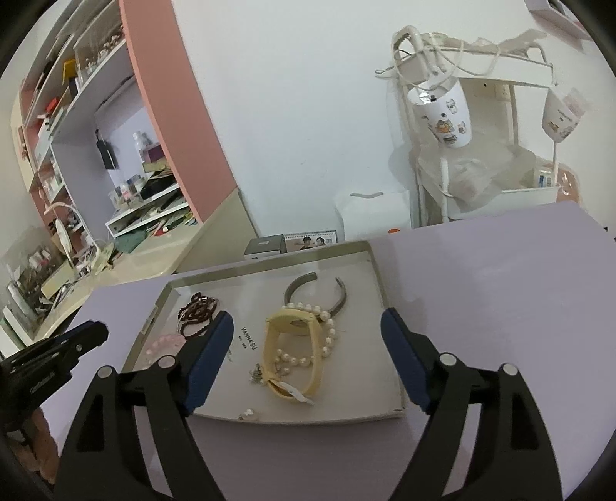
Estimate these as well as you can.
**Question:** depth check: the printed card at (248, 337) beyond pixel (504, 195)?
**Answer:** no

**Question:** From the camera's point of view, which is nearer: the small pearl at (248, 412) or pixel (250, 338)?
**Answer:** small pearl at (248, 412)

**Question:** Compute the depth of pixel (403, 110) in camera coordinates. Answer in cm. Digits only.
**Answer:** 56

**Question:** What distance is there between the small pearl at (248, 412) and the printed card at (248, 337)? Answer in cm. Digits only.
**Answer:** 9

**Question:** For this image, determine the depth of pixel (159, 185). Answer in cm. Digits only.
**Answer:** 56

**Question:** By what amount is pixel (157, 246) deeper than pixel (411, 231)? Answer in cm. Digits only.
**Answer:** 28

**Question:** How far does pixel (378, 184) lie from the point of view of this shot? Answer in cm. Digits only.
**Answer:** 71

